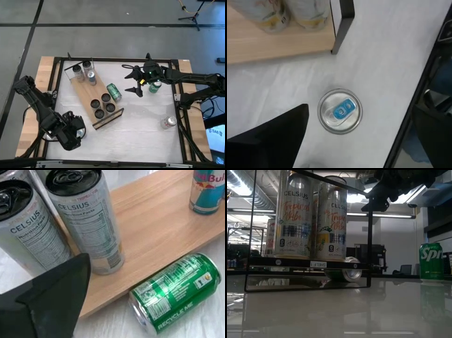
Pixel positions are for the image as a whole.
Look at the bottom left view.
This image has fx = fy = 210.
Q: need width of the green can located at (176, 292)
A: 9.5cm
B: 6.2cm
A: B
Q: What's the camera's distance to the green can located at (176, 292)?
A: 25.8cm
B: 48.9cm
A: A
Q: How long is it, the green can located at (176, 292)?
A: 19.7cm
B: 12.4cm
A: B
